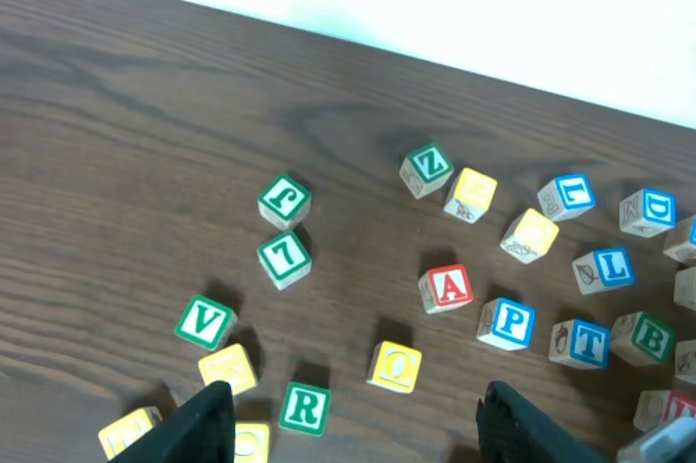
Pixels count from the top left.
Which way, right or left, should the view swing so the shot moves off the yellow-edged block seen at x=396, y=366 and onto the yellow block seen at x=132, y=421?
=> Left.
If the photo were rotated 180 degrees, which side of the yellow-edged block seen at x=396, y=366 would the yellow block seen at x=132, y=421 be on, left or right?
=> Right.
